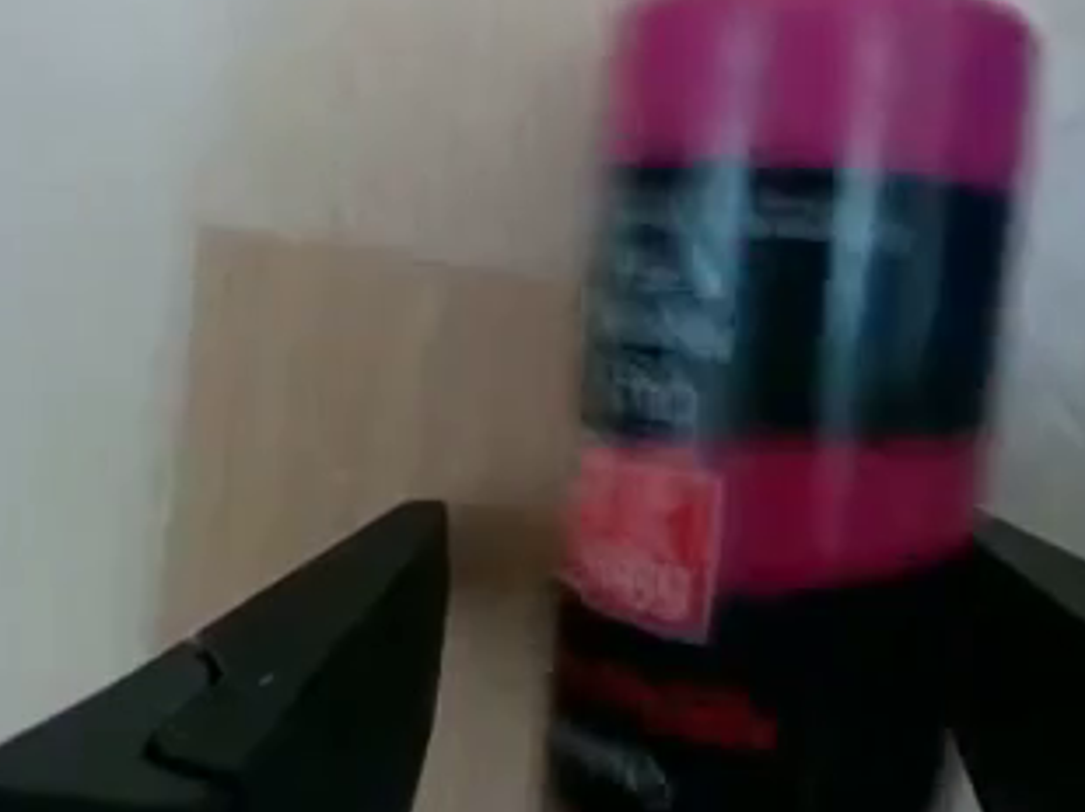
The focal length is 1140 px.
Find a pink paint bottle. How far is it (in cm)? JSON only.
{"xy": [817, 89], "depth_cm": 7.6}
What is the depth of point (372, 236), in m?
0.11
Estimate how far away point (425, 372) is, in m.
0.11
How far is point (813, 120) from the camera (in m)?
0.08
